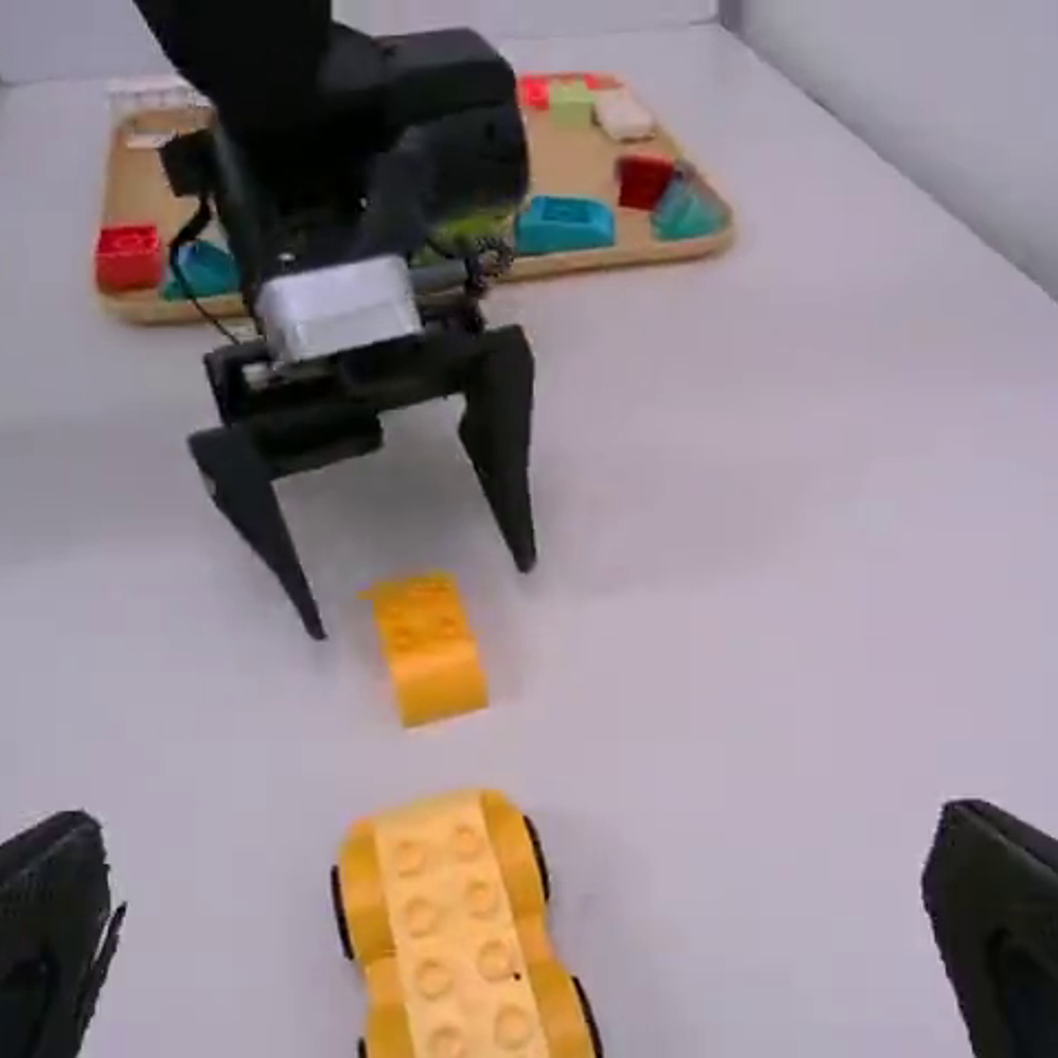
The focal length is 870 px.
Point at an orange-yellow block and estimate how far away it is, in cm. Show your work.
Pixel: (433, 651)
Opposite edges: (410, 581), (448, 717)
Span in pixels = sqrt((448 - 410)^2 + (717 - 581)^2) = 141 px
True span ≈ 5.3 cm
Distance = focal length * true span / span in pixels = 870 * 5.3 / 141 = 32.7 cm
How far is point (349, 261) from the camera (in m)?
0.241
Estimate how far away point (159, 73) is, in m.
0.710
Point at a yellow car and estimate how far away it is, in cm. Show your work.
Pixel: (441, 876)
Opposite edges: (347, 956), (545, 922)
Span in pixels = sqrt((545 - 347)^2 + (956 - 922)^2) = 201 px
True span ≈ 5.4 cm
Distance = focal length * true span / span in pixels = 870 * 5.4 / 201 = 23.4 cm
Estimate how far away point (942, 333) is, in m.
0.474
